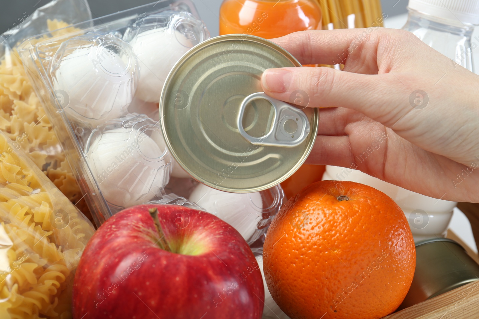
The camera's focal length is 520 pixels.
the pull-tab ring at (282,125) vs the white bottle at (408,201) closest: pull-tab ring
the spot at pixel (285,259) vs the white egg at (95,79) closest: spot at pixel (285,259)
the spot at pixel (236,7) vs the tin can at (234,116) closest: tin can at (234,116)
